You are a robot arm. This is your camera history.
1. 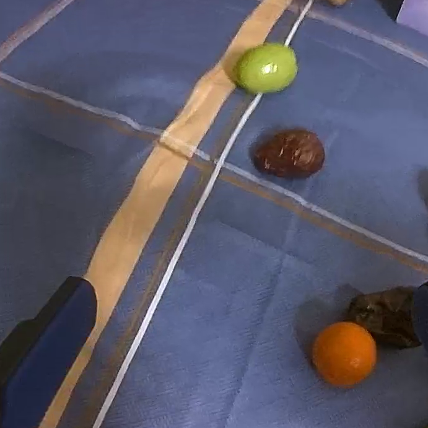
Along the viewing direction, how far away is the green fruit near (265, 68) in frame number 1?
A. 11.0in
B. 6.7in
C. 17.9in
A

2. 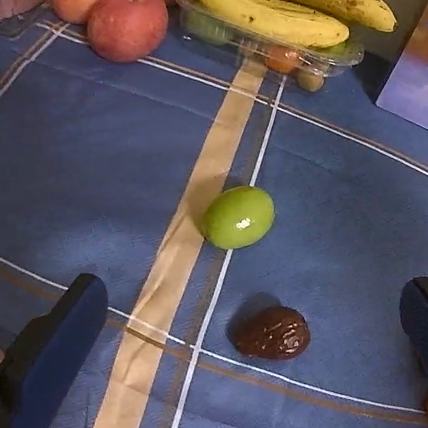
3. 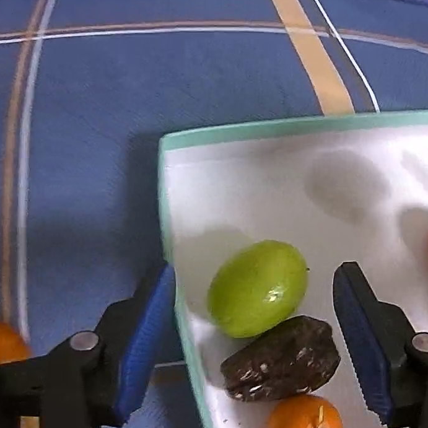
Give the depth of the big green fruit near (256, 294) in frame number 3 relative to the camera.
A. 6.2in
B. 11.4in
A

